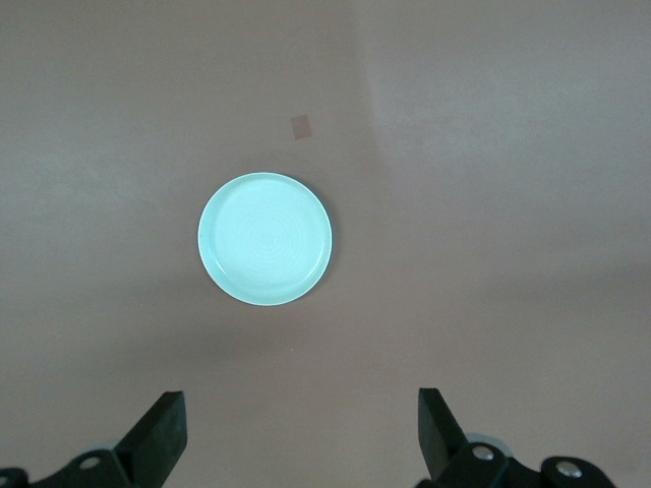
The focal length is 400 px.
Operator: What's the camera depth reading for the point at column 620, row 78 (centimeters)? Leave out the unit.
Robot: 52.4
Operator: Find the distance between the point at column 530, row 424 and the camera. (in centimeters) Leave out the unit.
Robot: 60.1
Operator: camera to the point at column 441, row 448 distance pls
(in centimeters) Leave out the unit.
Robot: 11.6
Operator: please estimate depth for the point at column 193, row 285
(in centimeters) Leave out the unit.
Robot: 57.5
